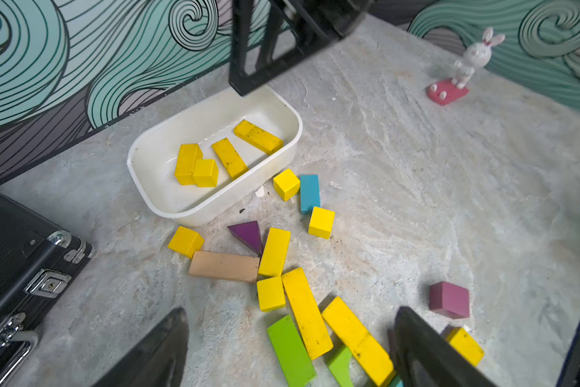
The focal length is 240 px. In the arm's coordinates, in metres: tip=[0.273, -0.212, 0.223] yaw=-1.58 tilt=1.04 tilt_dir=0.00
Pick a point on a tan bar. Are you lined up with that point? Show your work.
Tan bar: at (212, 265)
Going straight down, the gripper lands at: (295, 332)
Gap right in the picture ≈ -0.108 m
Gap up in the picture ≈ 0.070 m
Picture right, in the arm's axes = (cos(yaw), sin(yaw)) = (cos(-1.58), sin(-1.58)) = (-0.009, -1.000)
Picture up, in the arm's axes = (-sin(yaw), cos(yaw)) = (1.000, -0.009)
Move = gap right × picture right + gap up × picture up = -0.108 × (-0.009, -1.000) + 0.070 × (1.000, -0.009) = (0.071, 0.107) m
New position = tip + move = (0.273, -0.212) + (0.071, 0.107) = (0.344, -0.105) m
Distance to move = √(0.071² + 0.107²) = 0.128 m
Lined up (within 0.02 m)? 0.128 ≥ 0.02, so no
